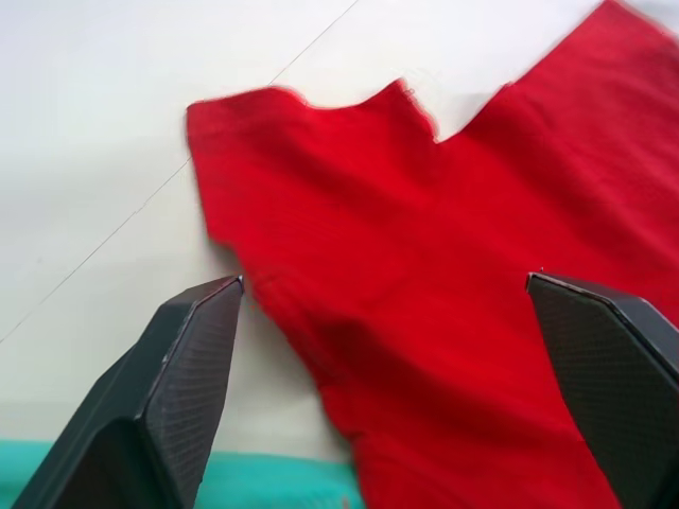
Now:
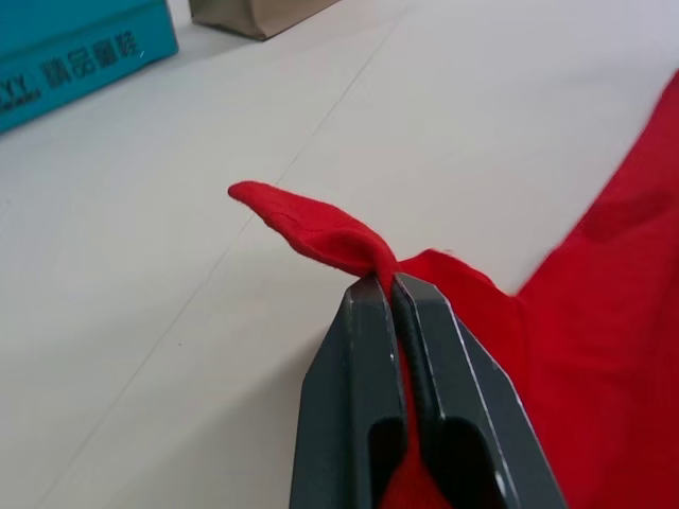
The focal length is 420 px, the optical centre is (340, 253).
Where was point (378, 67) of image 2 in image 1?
out of view
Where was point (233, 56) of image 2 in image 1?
out of view
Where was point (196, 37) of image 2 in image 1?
out of view
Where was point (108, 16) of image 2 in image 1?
out of view
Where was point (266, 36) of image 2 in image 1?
out of view
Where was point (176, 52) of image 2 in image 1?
out of view
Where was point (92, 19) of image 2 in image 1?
out of view
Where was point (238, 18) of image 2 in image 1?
out of view
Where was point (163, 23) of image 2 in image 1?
out of view
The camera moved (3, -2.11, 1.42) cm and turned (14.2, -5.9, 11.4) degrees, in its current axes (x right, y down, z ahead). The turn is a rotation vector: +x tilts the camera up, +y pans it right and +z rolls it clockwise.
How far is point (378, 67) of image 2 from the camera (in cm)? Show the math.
Same point in image 1: out of view, so can't triangulate
Estimated depth ~ 35.4 cm
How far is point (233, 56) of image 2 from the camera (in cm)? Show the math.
Same point in image 1: out of view, so can't triangulate
Estimated depth ~ 38.5 cm
